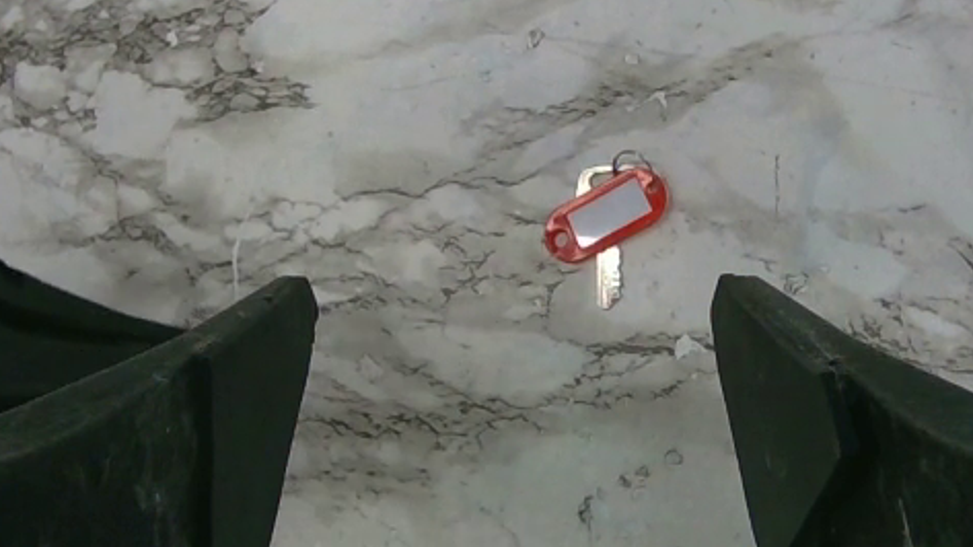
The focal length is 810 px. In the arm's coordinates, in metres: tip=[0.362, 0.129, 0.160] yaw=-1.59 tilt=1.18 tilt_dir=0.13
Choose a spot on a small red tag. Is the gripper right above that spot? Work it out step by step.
Small red tag: at (630, 202)
Spot straight below the gripper: (659, 349)
Gap right in the picture: about -0.007 m
Gap up in the picture: about 0.053 m
Picture right, in the arm's axes = (cos(yaw), sin(yaw)) = (cos(-1.59), sin(-1.59)) = (-0.019, -1.000)
Picture up, in the arm's axes = (-sin(yaw), cos(yaw)) = (1.000, -0.019)
Move = gap right * picture right + gap up * picture up = -0.007 * (-0.019, -1.000) + 0.053 * (1.000, -0.019) = (0.053, 0.006) m
New position = tip + move = (0.362, 0.129) + (0.053, 0.006) = (0.415, 0.135) m
Distance to move = sqrt(0.053^2 + 0.006^2) = 0.053 m
Lined up (within 0.02 m)? 0.053 >= 0.02, so no
